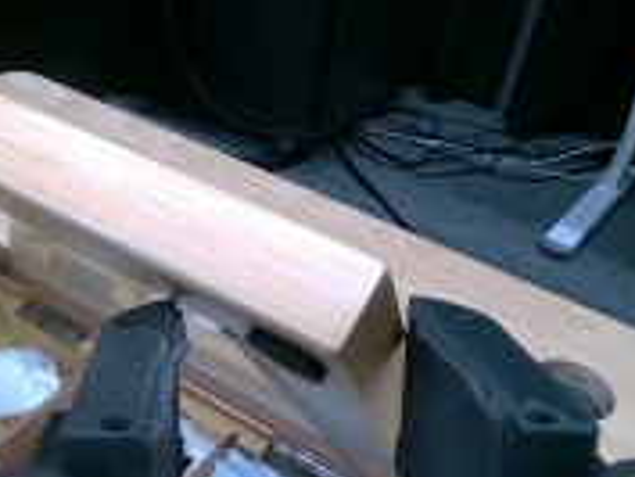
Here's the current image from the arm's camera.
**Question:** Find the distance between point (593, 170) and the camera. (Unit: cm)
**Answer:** 226.0 centimeters

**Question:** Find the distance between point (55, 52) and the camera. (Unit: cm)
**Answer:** 170.5 centimeters

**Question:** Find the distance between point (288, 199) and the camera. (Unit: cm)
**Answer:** 60.1 centimeters

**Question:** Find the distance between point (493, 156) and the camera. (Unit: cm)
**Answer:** 225.6 centimeters

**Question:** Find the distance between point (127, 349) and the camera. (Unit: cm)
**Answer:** 8.6 centimeters

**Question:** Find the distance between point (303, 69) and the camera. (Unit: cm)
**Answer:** 191.0 centimeters

